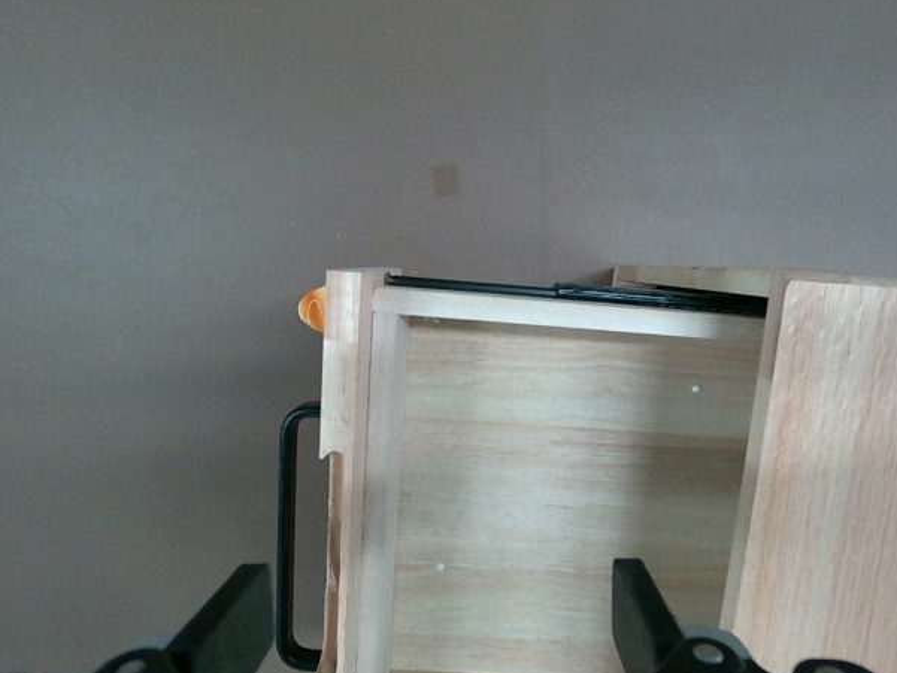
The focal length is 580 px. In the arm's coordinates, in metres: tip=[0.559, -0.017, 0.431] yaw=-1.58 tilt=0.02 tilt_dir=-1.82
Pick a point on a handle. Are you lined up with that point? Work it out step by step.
Handle: at (296, 655)
Going straight down, the gripper lands at: (455, 380)
Offset right in the picture ≈ -0.102 m
Offset up in the picture ≈ -0.161 m
Picture right, in the arm's axes = (cos(yaw), sin(yaw)) = (cos(-1.58), sin(-1.58)) = (-0.009, -1.000)
Picture up, in the arm's axes = (-sin(yaw), cos(yaw)) = (1.000, -0.009)
Move = offset right × picture right + offset up × picture up = -0.102 × (-0.009, -1.000) + (-0.161) × (1.000, -0.009) = (-0.160, 0.103) m
Goal = tip + move = (0.559, -0.017) + (-0.160, 0.103) = (0.399, 0.086) m
Length of the move = √((-0.160)² + 0.103²) = 0.190 m
Lined up (within 0.02 m)? 0.190 ≥ 0.02, so no
